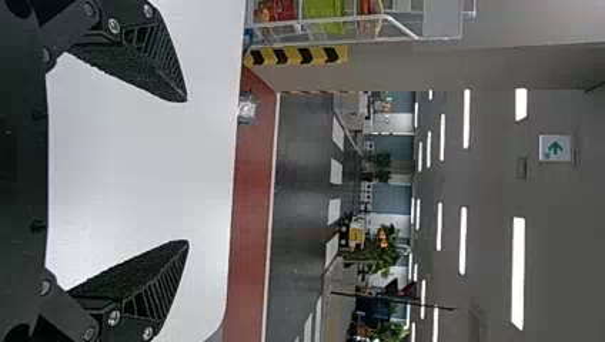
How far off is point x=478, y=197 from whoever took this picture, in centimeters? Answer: 524.0 cm
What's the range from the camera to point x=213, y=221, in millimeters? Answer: 523 mm
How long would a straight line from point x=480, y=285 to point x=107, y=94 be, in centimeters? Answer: 579.4 cm
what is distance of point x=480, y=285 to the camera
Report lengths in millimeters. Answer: 4906 mm
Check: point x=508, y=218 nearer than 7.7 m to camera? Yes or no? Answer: Yes
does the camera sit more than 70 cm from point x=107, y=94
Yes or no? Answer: No
